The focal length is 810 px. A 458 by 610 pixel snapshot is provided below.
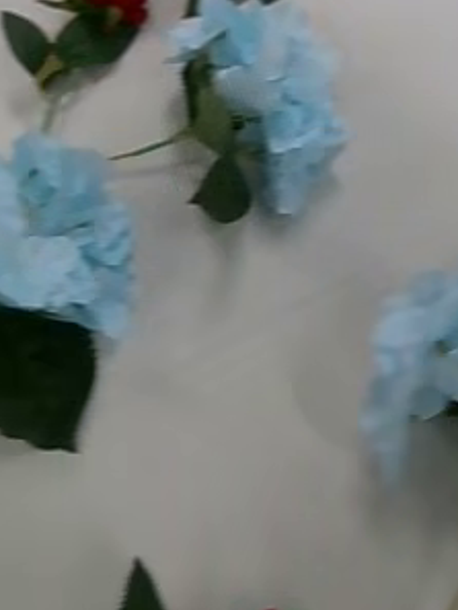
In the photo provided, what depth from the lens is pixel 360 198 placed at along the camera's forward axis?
520 mm

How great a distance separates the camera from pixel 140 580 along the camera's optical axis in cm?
35.9

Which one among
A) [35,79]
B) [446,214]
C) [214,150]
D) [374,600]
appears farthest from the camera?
[35,79]

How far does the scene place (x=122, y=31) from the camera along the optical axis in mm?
662

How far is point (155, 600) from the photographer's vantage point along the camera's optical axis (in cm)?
36.3

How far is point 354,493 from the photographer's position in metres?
0.418

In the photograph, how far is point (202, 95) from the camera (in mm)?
510

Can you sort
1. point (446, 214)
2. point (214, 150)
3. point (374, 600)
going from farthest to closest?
point (214, 150) > point (446, 214) > point (374, 600)

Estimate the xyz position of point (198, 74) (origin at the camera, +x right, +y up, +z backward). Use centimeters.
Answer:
(-2.1, 16.0, -56.9)

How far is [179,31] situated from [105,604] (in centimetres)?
37.9

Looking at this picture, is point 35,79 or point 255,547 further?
point 35,79

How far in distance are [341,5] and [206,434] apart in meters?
0.359

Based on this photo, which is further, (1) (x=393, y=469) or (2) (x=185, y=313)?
(2) (x=185, y=313)

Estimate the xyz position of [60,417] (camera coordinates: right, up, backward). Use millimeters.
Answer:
(-100, -68, -484)

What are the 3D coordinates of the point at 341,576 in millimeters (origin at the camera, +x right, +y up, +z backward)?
(56, -135, -398)

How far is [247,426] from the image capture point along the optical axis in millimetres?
455

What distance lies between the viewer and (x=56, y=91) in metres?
0.658

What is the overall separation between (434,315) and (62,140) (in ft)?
1.221

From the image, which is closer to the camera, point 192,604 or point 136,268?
point 192,604

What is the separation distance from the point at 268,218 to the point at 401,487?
0.661 ft

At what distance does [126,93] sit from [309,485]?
0.355m

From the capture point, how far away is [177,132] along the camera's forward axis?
58.6cm

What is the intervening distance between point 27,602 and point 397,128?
0.373 m
